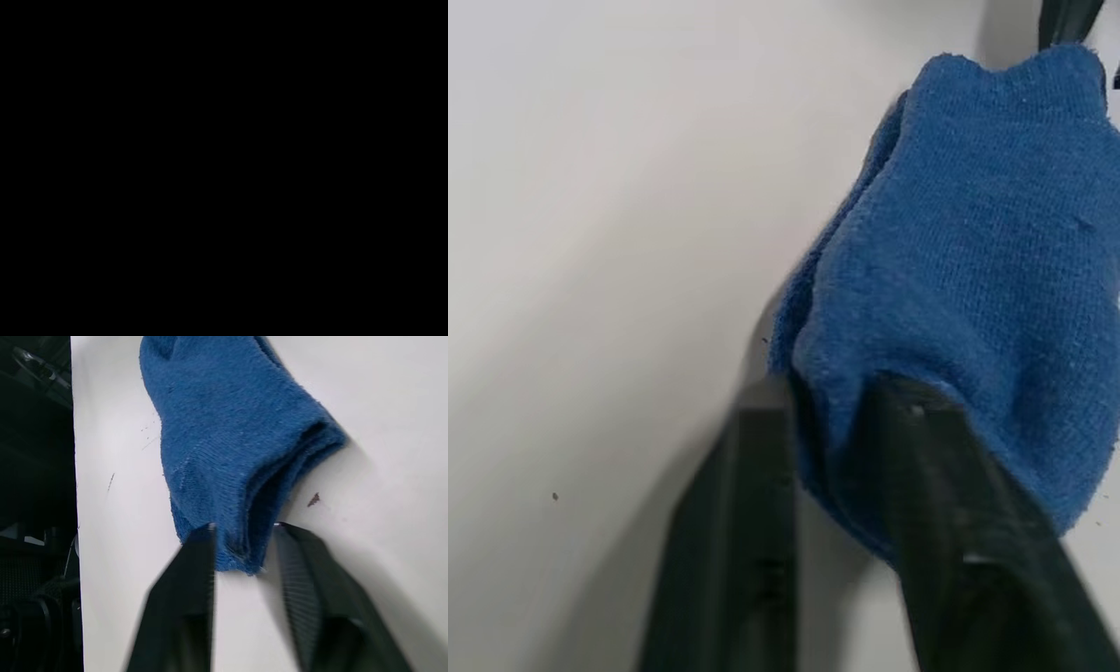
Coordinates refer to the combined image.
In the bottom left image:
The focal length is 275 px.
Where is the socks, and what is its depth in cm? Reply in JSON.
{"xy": [224, 435], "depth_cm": 11.8}
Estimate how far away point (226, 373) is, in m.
0.138
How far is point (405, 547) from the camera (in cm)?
9.2
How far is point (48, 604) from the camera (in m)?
0.272
